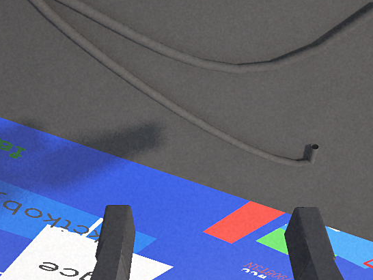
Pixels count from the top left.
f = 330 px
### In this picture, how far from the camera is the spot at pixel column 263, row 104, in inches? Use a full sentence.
The range from the camera to the spot at pixel column 263, row 104 is 7.4 in.

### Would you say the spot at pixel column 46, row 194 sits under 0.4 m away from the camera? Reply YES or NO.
YES

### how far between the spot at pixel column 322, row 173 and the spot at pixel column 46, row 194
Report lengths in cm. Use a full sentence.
The spot at pixel column 322, row 173 and the spot at pixel column 46, row 194 are 20.0 cm apart.

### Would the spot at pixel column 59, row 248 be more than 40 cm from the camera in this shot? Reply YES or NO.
NO

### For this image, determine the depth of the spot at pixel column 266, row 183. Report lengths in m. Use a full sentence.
The spot at pixel column 266, row 183 appears at a camera distance of 0.240 m.

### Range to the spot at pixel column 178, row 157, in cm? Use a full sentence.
From the viewpoint of this photo, the spot at pixel column 178, row 157 is 22.1 cm away.

